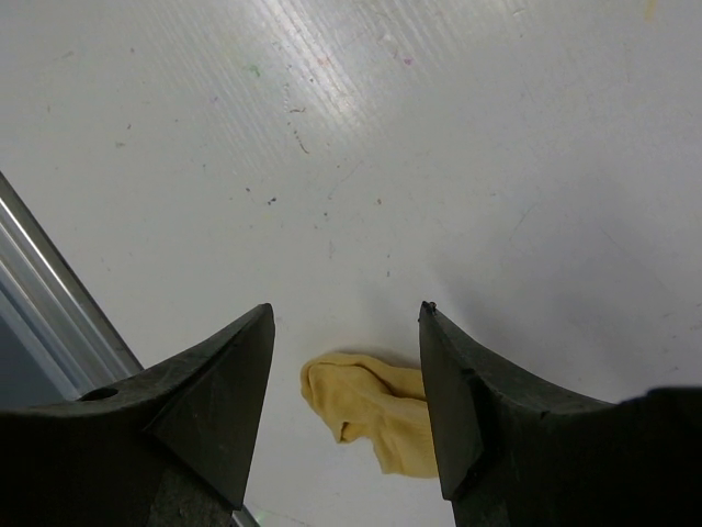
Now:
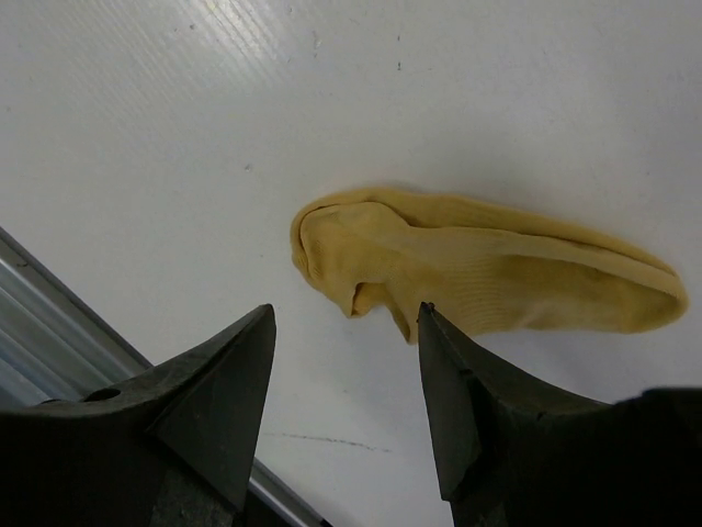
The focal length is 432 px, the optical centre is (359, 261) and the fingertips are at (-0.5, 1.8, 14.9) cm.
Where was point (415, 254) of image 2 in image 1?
[389, 409]
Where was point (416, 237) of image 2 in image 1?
[390, 398]
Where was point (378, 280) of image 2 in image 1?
[361, 422]
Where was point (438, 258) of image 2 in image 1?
[406, 415]
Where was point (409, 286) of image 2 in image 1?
[385, 429]
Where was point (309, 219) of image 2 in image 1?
[314, 368]
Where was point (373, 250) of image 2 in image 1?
[359, 399]
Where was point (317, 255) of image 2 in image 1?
[320, 390]
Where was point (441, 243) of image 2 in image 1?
[405, 407]
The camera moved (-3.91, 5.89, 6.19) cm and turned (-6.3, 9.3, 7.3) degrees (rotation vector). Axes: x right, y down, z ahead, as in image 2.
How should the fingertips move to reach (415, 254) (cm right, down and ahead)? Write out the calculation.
Same point in image 1: (389, 409)
Lens distortion: small
With the camera's turn undone = (389, 409) rotated by (6.3, -9.3, -7.3) degrees = (334, 357)
Parallax in y = 357 - 254 = 103 px
Pixels from centre = 357 - 261 = 96 px
Depth = (focal length * move down - pixels from centre * move ahead) / parallax = (432 * 5.89 - 96 * 6.19) / 103 = (2544.48 - 594.24) / 103 = 1950.24 / 103 = 18.9 cm
Right of the camera = (x - centre x) * depth / focal length = (415 - 359) * 18.9 / 432 = 2.4 cm
Down from the camera = (y - centre y) * depth / focal length = (254 - 261) * 18.9 / 432 = -0.3 cm
From the fingertips = (right, down, depth) - fingertips = (2.4, -0.3, 18.9) - (-0.5, 1.8, 14.9) = (2.9, -2.1, 4.0) cm
If I closed now, would that point be between the fingertips? no
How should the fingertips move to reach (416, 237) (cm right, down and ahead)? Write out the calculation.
Same point in image 1: (390, 398)
Lens distortion: small
With the camera's turn undone = (390, 398) rotated by (6.3, -9.3, -7.3) degrees = (334, 347)
Parallax in y = 347 - 237 = 110 px
Pixels from centre = 347 - 261 = 86 px
Depth = (focal length * move down - pixels from centre * move ahead) / parallax = (432 * 5.89 - 86 * 6.19) / 110 = (2544.48 - 532.34) / 110 = 2012.14 / 110 = 18.3 cm
Right of the camera = (x - centre x) * depth / focal length = (416 - 359) * 18.3 / 432 = 2.4 cm
Down from the camera = (y - centre y) * depth / focal length = (237 - 261) * 18.3 / 432 = -1.0 cm
From the fingertips = (right, down, depth) - fingertips = (2.4, -1.0, 18.3) - (-0.5, 1.8, 14.9) = (2.9, -2.8, 3.4) cm
If I closed now, would that point be between the fingertips? no
